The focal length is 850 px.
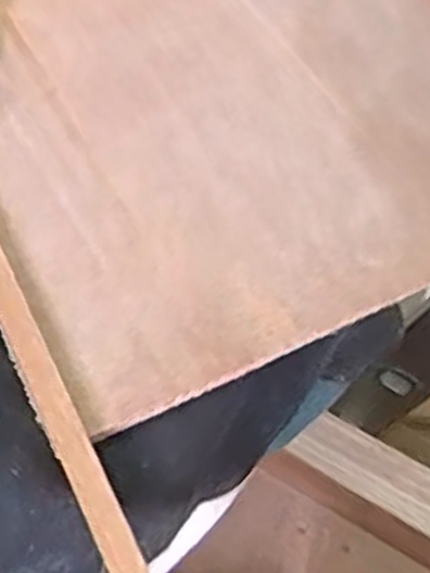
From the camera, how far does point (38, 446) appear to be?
376 millimetres

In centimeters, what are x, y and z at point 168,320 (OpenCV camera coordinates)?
(-2.2, 1.6, 40.1)

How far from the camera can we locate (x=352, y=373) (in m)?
0.491

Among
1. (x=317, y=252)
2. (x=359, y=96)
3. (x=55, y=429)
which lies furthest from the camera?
(x=359, y=96)

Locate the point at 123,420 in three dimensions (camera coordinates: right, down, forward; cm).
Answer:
(-4.1, 5.9, 37.9)

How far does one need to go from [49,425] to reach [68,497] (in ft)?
0.103

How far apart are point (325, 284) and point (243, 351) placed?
0.053 metres

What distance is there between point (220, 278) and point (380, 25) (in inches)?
7.60

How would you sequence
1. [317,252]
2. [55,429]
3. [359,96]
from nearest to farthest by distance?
1. [55,429]
2. [317,252]
3. [359,96]

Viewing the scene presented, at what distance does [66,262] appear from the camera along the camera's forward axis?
413 millimetres

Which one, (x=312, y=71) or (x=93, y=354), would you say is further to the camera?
(x=312, y=71)

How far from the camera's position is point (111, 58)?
0.484m

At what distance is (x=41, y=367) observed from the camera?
0.379m

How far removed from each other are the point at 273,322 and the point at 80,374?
0.302ft

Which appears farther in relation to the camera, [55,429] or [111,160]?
[111,160]

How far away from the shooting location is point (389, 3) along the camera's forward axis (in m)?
0.504

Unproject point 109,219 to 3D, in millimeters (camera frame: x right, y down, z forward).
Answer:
(-53, -34, 426)

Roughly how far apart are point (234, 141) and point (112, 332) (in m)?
0.125

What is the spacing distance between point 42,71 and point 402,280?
0.760 ft

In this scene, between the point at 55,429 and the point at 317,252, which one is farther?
the point at 317,252

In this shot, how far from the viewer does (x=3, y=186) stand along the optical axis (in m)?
0.439

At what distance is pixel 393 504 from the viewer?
479 millimetres

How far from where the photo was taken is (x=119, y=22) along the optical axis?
498mm
